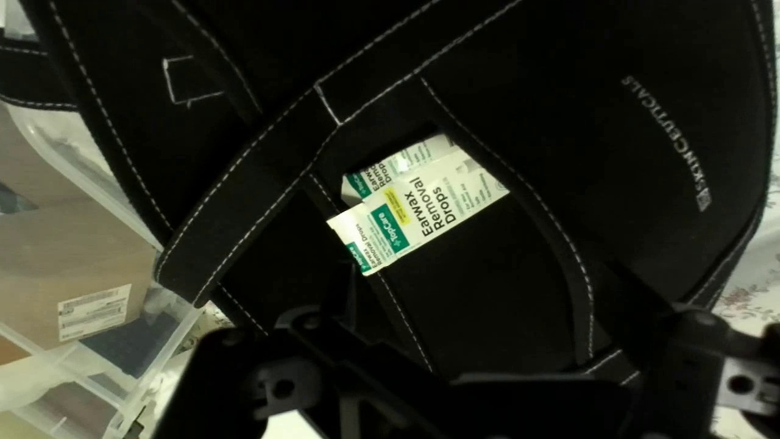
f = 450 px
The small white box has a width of 4.1cm.
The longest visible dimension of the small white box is 8.8cm.
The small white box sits 25.0cm from the camera.
